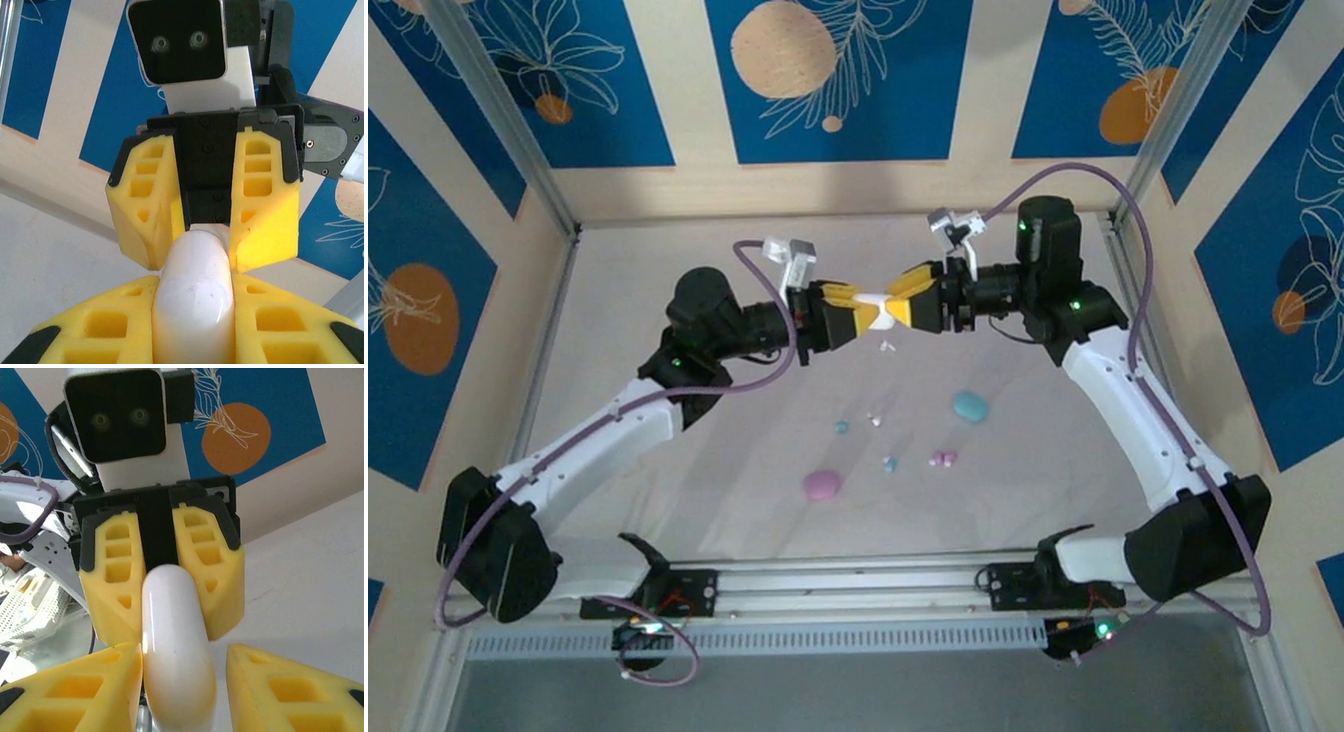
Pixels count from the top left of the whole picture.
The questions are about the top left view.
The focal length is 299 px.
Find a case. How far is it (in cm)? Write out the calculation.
Position in the image: (195, 299)
Opposite edges: (154, 296), (233, 296)
Apparent size = 233 - 154 = 79 px
Actual size ≈ 1.9 cm
Depth = focal length · actual size / apparent size = 299 · 1.9 / 79 = 7.2 cm
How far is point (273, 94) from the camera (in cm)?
23.5
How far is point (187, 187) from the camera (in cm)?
17.4
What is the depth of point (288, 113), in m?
0.163
